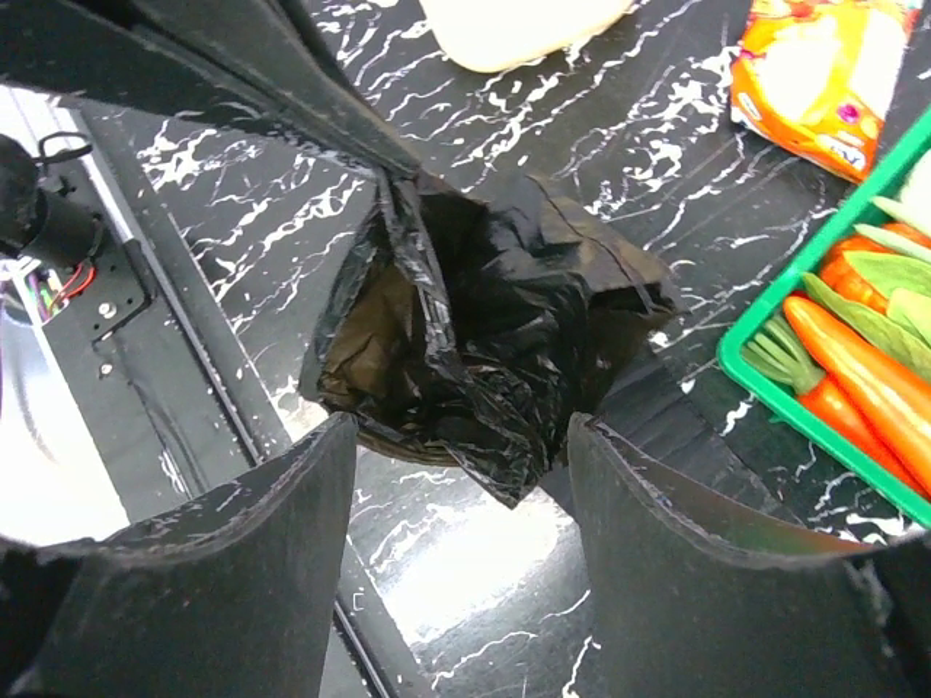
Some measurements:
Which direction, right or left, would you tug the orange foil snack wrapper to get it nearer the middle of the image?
Left.
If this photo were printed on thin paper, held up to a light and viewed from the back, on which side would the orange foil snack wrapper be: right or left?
Left.
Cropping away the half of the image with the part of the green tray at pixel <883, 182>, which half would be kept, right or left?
Left.
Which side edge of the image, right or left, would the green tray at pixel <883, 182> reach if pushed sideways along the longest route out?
Left.
